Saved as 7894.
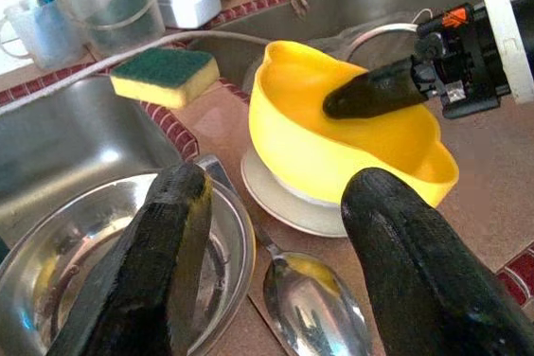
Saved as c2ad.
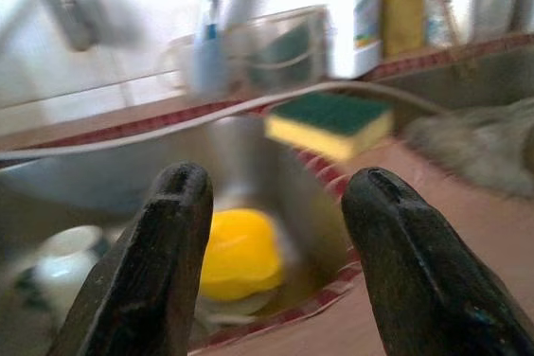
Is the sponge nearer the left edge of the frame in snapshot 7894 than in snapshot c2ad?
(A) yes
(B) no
A

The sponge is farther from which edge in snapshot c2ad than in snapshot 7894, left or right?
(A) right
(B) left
B

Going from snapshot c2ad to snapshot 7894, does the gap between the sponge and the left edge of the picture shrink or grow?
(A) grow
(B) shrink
B

